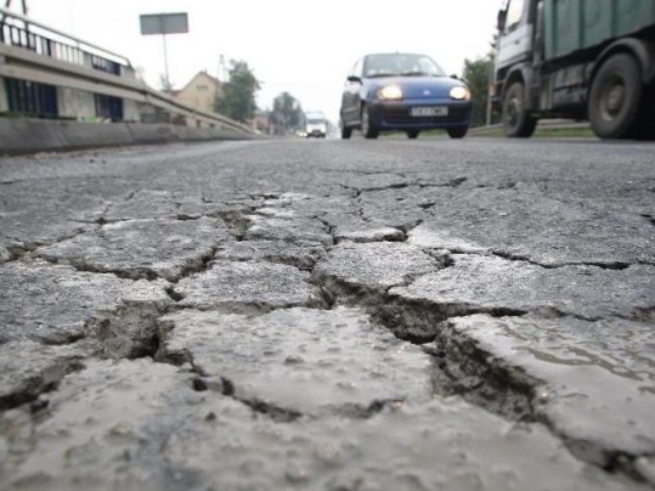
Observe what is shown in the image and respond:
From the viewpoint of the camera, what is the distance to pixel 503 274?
1306 millimetres

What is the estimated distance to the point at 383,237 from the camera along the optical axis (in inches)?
69.3

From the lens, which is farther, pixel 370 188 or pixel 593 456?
pixel 370 188

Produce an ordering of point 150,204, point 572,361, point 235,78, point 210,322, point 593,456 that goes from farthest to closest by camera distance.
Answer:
1. point 235,78
2. point 150,204
3. point 210,322
4. point 572,361
5. point 593,456

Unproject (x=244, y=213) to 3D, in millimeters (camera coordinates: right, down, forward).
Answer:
(-340, -132, 2198)

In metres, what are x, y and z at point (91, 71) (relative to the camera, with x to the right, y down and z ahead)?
(-3.18, -2.35, 7.22)

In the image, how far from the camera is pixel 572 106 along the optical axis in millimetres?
7385

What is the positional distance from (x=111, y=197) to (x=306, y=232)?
1.27 metres

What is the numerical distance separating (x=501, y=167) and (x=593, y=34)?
4.25m

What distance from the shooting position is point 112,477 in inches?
23.7

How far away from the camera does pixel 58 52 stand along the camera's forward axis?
9299 mm

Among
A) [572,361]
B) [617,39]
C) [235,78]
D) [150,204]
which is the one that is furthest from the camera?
[235,78]

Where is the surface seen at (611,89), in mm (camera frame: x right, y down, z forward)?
(3471, -1905, 6470)

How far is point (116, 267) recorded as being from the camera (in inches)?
56.0

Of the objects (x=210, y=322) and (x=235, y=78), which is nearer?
(x=210, y=322)

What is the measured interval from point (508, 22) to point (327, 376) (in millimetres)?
9514

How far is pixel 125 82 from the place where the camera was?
873cm

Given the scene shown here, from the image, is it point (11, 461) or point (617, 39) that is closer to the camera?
point (11, 461)

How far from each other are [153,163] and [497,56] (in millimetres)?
7520

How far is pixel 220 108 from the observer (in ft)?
181

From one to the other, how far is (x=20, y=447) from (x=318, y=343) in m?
0.48

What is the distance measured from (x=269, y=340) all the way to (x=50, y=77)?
21.3 feet

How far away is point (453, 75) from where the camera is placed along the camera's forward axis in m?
9.03
